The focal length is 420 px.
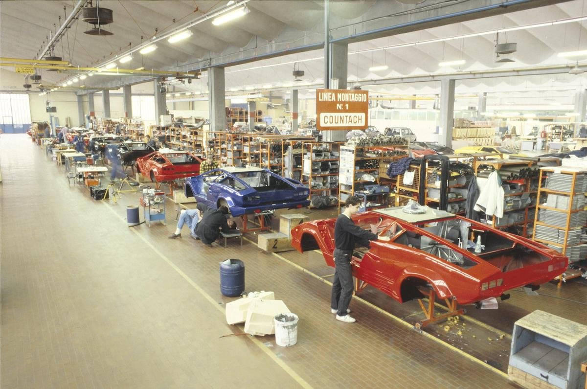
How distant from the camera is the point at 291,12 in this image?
14594mm

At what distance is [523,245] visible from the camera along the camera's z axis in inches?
249

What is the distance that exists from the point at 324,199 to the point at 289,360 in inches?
348

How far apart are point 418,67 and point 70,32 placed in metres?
20.0

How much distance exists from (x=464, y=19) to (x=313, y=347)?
9717 millimetres

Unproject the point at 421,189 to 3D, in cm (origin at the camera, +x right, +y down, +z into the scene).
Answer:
(299, -11, 980)

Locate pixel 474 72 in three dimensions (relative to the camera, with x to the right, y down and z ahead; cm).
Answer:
(1004, -675, 2327)

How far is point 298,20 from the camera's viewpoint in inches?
589

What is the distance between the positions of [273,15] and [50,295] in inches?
473

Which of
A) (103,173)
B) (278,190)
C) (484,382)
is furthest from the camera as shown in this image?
(103,173)

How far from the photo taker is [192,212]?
10.2 metres

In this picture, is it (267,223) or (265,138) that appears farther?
(265,138)

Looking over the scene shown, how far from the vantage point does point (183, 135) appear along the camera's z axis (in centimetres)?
2580

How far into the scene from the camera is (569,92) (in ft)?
125

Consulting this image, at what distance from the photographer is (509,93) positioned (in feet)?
132

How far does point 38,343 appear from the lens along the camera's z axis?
18.1 feet

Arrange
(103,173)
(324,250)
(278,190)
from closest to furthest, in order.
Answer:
(324,250) → (278,190) → (103,173)

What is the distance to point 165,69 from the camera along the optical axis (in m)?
28.7

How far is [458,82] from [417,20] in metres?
20.8

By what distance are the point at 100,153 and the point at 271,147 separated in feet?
42.0

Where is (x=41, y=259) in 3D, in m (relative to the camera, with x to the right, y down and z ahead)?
(-5.29, 1.37, 8.84)

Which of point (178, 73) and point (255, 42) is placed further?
point (178, 73)
